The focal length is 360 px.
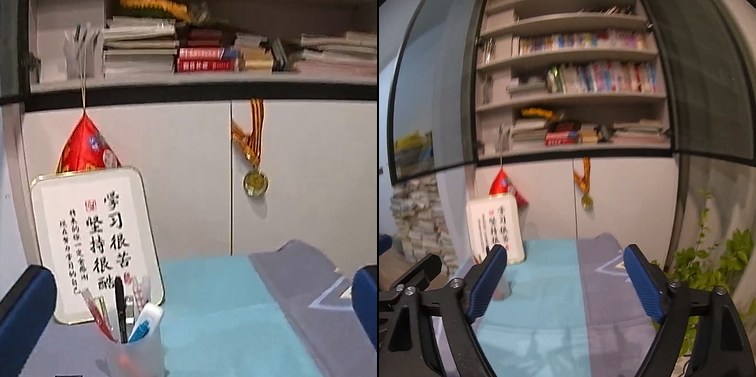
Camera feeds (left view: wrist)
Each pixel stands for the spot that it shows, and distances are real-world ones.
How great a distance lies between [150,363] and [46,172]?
603 mm

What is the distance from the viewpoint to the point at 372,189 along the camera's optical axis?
0.910m

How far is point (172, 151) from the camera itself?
33.37 inches

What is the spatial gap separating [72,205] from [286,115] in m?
0.551

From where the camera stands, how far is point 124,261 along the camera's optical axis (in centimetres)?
57.4

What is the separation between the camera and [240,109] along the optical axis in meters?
0.826

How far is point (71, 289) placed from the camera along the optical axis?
0.536 m

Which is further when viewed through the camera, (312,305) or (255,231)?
(255,231)

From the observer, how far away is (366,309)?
9.6 centimetres

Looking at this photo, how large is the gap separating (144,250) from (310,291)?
0.303 meters

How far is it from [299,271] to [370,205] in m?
0.417

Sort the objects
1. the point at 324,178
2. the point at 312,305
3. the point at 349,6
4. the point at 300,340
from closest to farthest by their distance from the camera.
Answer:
the point at 300,340
the point at 312,305
the point at 324,178
the point at 349,6

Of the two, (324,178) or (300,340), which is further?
(324,178)

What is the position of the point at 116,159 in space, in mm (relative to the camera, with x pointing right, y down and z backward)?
(-165, -65, -791)

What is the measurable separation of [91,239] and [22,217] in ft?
1.292

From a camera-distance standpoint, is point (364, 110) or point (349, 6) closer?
point (364, 110)

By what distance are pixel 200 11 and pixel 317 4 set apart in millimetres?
430

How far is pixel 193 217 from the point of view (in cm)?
90.3

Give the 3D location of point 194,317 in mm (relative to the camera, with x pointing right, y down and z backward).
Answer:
(8, 210, -550)

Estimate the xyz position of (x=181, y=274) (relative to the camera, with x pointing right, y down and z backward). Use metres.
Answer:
(-0.014, 0.170, -0.685)

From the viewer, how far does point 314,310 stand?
543 mm

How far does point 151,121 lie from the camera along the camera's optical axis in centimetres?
82.3

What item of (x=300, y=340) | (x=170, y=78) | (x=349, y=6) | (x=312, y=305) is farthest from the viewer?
(x=349, y=6)
